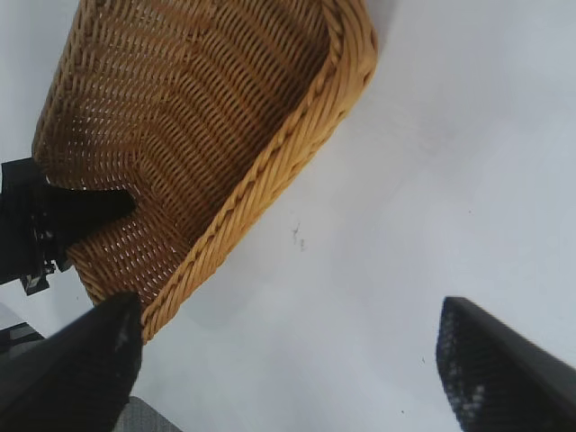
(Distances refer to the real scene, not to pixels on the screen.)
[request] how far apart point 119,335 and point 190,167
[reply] Approximately 25.7cm.
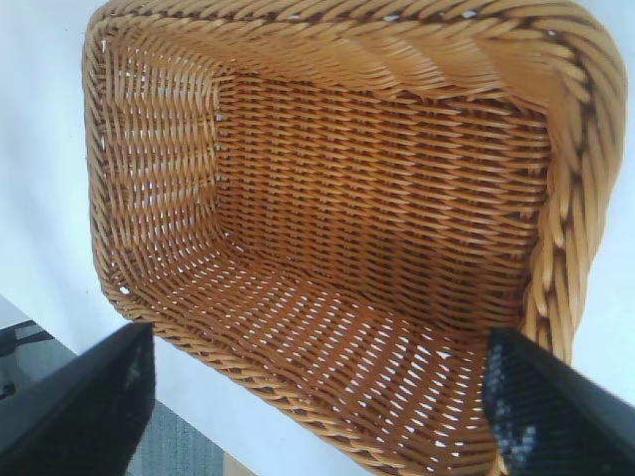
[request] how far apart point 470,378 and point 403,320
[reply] Approximately 5.2cm.
